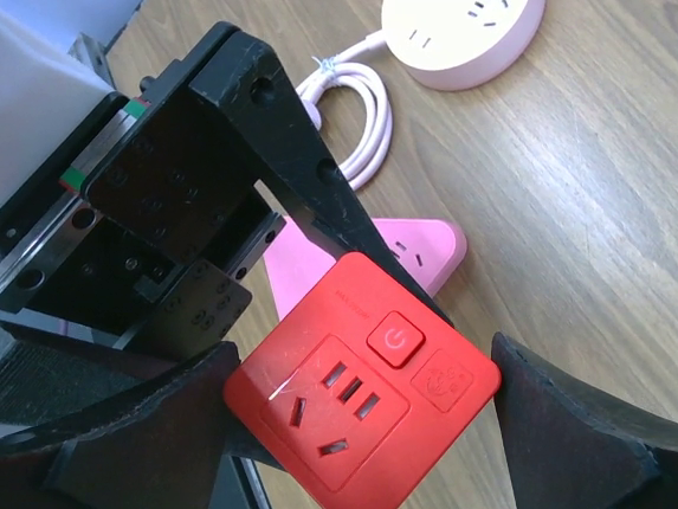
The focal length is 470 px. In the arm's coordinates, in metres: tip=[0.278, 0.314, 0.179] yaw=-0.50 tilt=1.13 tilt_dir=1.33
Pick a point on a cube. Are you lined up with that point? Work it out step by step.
Cube: pixel (361, 414)
Spot straight below the gripper: (364, 347)
Error right in the picture ≈ 0.009 m
Error up in the picture ≈ -0.019 m
Picture right, in the arm's axes = (cos(yaw), sin(yaw)) = (cos(-0.50), sin(-0.50)) = (0.878, -0.479)
Picture up, in the arm's axes = (-sin(yaw), cos(yaw)) = (0.479, 0.878)
Move = error right × picture right + error up × picture up = 0.009 × (0.878, -0.479) + (-0.019) × (0.479, 0.878) = (-0.001, -0.021) m
Goal = tip + move = (0.278, 0.314) + (-0.001, -0.021) = (0.277, 0.293) m
Length of the move = √((-0.001)² + (-0.021)²) = 0.021 m
Lined up (within 0.02 m)? 0.021 ≥ 0.02, so no
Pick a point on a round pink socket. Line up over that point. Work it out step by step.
Round pink socket: pixel (467, 33)
Spot straight below the gripper: (364, 347)
Error right in the picture ≈ 0.006 m
Error up in the picture ≈ 0.190 m
Picture right, in the arm's axes = (cos(yaw), sin(yaw)) = (cos(-0.50), sin(-0.50)) = (0.878, -0.479)
Picture up, in the arm's axes = (-sin(yaw), cos(yaw)) = (0.479, 0.878)
Move = error right × picture right + error up × picture up = 0.006 × (0.878, -0.479) + 0.190 × (0.479, 0.878) = (0.096, 0.164) m
Goal = tip + move = (0.278, 0.314) + (0.096, 0.164) = (0.374, 0.478) m
Length of the move = √(0.096² + 0.164²) = 0.190 m
Already lined up (within 0.02 m)? 0.190 ≥ 0.02, so no
